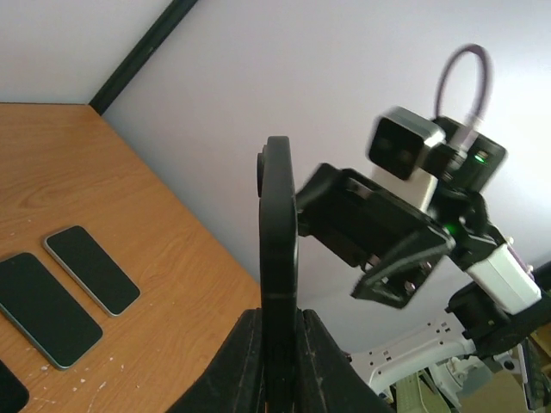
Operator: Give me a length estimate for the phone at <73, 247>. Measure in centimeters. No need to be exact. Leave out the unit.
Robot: 15
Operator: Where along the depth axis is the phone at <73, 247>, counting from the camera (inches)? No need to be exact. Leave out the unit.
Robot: 19
